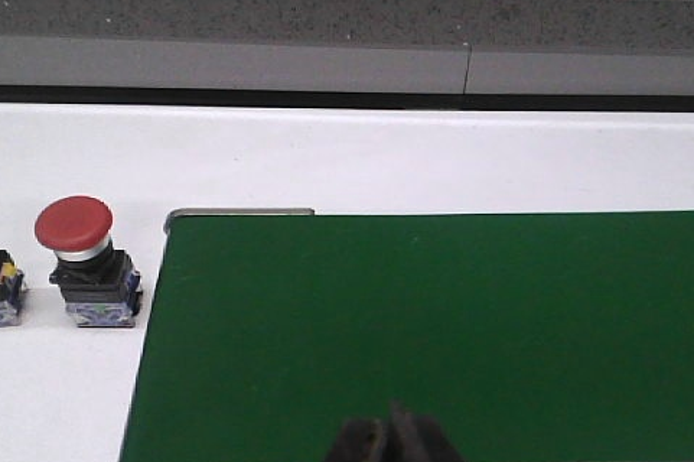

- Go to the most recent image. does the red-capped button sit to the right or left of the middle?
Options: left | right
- left
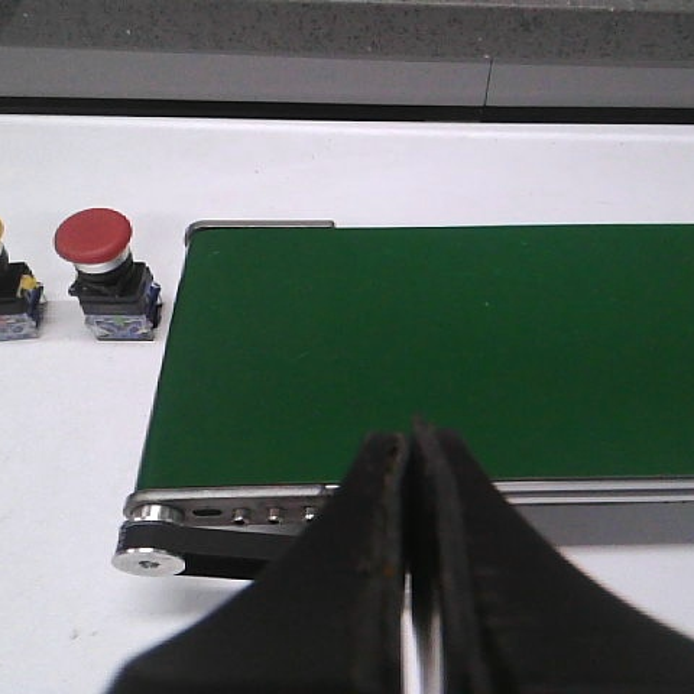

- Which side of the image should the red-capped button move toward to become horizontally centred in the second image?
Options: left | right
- right
